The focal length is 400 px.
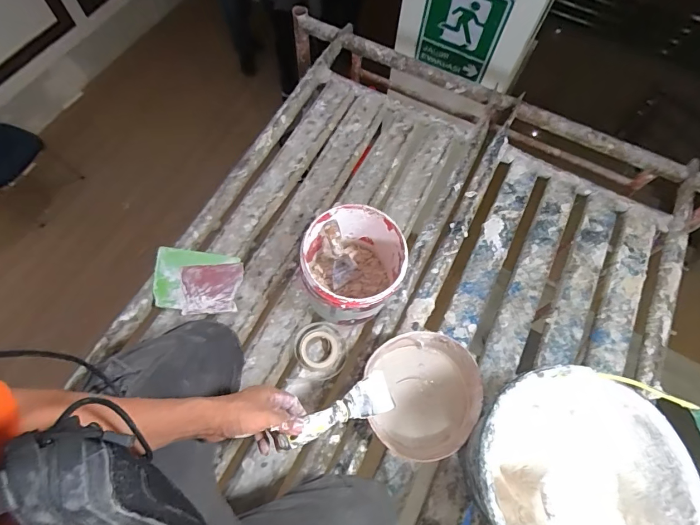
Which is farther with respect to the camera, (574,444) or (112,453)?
(574,444)

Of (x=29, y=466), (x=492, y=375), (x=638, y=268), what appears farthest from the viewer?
(x=638, y=268)

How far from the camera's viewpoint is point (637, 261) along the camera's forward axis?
88.0 centimetres

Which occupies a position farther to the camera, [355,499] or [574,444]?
[574,444]

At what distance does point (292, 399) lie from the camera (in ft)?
1.871

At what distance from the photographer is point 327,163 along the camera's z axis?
0.966 m

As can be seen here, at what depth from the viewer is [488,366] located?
768mm

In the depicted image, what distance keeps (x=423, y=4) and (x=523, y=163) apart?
2.971 ft

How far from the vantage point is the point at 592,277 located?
2.800 feet

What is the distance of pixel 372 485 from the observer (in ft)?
2.034

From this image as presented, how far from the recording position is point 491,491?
1.623 feet

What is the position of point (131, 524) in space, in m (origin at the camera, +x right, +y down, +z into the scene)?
(-0.141, 0.169, 0.261)

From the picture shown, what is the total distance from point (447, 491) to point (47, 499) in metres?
0.622

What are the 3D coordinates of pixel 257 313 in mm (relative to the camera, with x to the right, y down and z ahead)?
(-187, 103, 812)

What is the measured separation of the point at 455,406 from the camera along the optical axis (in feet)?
2.339

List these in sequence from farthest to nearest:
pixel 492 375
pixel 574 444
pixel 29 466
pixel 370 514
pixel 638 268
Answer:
pixel 638 268 → pixel 492 375 → pixel 574 444 → pixel 370 514 → pixel 29 466

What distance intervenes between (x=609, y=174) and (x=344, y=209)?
807 mm

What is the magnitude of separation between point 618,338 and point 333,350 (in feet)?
1.863

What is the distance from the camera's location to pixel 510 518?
1.883 ft

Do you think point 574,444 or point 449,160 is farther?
point 449,160

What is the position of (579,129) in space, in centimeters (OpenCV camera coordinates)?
(56.9, -33.1, 99.8)

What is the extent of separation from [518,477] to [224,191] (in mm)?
797

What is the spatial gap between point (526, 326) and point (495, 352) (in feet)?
0.293
